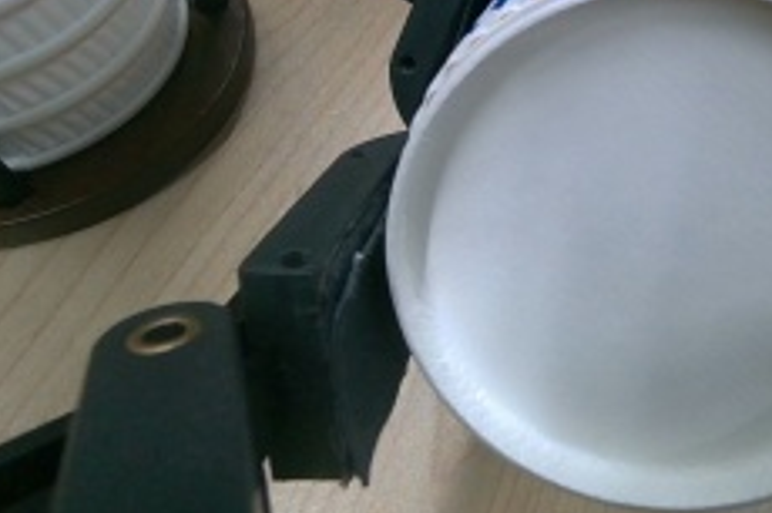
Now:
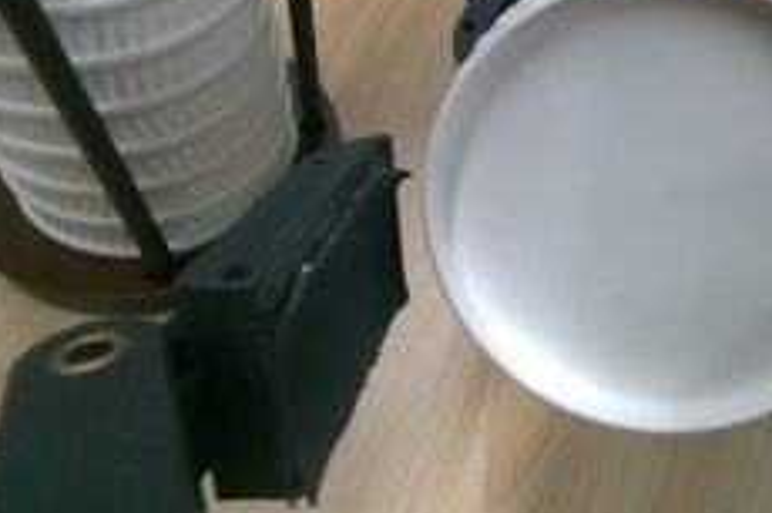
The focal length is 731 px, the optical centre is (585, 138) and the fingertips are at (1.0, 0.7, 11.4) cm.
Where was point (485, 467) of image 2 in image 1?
[432, 436]
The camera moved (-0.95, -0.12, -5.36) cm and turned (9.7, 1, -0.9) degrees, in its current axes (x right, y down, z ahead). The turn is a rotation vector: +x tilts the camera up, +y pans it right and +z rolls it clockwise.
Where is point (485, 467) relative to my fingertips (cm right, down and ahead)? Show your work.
Same point in image 1: (432, 436)
Lens distortion: small
Without the rotation = (432, 436) rotated by (-9.7, -1, 0.9) degrees = (398, 591)
Shift in y = 591 - 467 = 124 px
Pixels from centre = 591 - 138 = 453 px
Depth = (focal length * move down - pixels from centre * move ahead) / shift = (731 * (-0.12) - 453 * (-5.36)) / 124 = (-87.72 - (-2428.08)) / 124 = 2340.36 / 124 = 18.9 cm
Right of the camera = (x - centre x) * depth / focal length = (485 - 585) * 18.9 / 731 = -2.6 cm
Down from the camera = (y - centre y) * depth / focal length = (467 - 138) * 18.9 / 731 = 8.5 cm
From the fingertips = (right, down, depth) - fingertips = (-2.6, 8.5, 18.9) - (1.0, 0.7, 11.4) = (-3.6, 7.8, 7.5) cm
Is that point where the fingertips would close? no
